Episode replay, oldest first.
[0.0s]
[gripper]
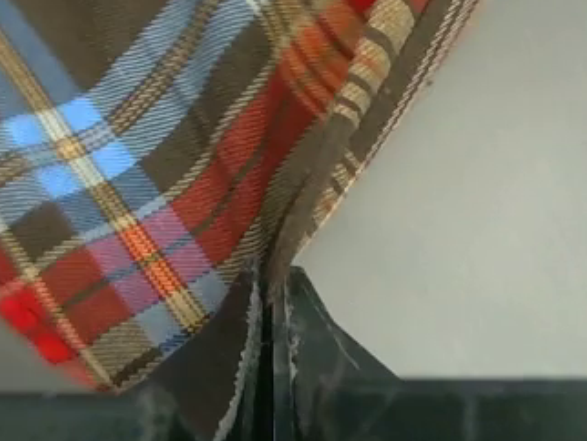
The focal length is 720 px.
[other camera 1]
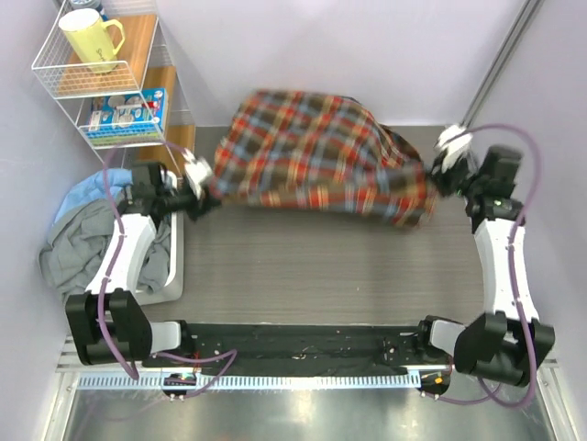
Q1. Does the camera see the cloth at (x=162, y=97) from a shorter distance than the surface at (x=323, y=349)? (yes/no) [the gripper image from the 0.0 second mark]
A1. no

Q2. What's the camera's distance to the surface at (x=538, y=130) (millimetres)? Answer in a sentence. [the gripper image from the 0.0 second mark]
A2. The surface at (x=538, y=130) has a depth from the camera of 330 millimeters.

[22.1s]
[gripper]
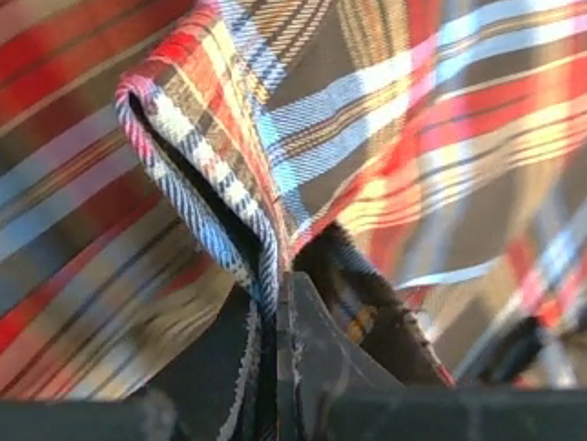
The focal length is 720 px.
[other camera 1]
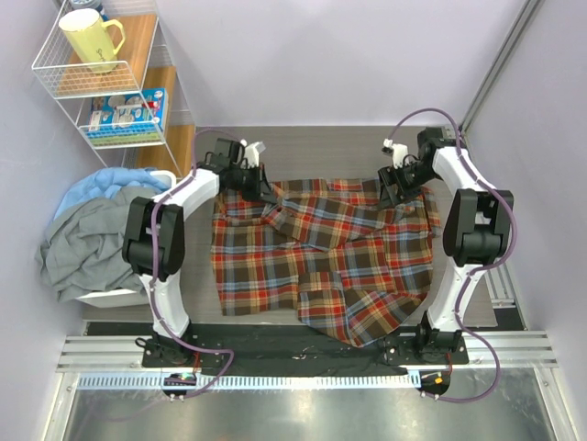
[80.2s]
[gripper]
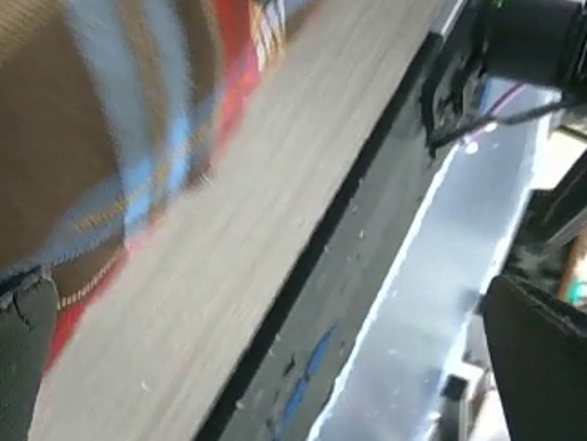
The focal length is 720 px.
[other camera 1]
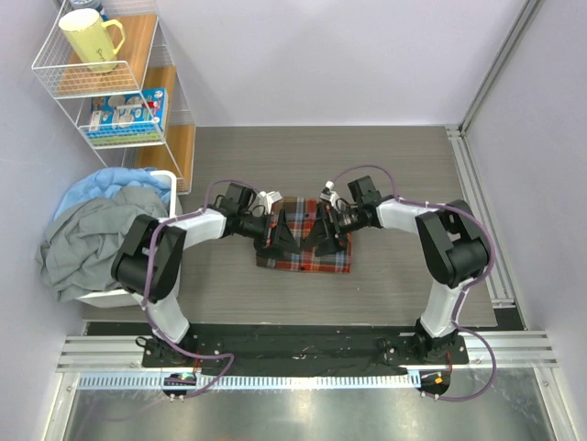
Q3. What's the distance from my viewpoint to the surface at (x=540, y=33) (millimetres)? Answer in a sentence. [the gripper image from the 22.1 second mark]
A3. The surface at (x=540, y=33) lies at roughly 295 millimeters from the camera.

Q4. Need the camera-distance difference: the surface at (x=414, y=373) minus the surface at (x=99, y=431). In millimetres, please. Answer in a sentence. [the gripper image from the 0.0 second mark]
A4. From the camera, the surface at (x=414, y=373) is more distant than the surface at (x=99, y=431) by 277 millimeters.

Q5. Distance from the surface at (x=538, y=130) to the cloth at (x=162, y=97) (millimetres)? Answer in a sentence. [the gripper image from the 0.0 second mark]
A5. The straight-line distance between the cloth at (x=162, y=97) and the surface at (x=538, y=130) is 175 millimeters.

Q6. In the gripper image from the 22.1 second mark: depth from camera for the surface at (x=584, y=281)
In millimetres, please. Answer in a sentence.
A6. Measured from the camera, the surface at (x=584, y=281) is 426 millimeters away.

